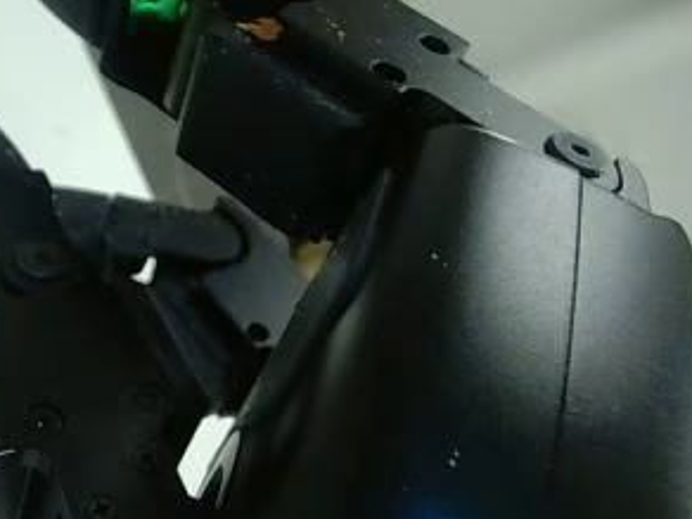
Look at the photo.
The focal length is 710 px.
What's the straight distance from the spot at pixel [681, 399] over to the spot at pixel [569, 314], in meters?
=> about 0.012 m
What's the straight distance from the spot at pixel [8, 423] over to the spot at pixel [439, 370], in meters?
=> about 0.041 m
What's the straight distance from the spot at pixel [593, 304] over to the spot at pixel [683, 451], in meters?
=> about 0.014 m
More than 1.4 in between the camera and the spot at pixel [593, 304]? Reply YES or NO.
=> YES
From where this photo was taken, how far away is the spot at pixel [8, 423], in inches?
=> about 2.6 in
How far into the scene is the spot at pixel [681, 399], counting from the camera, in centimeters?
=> about 6.7 cm
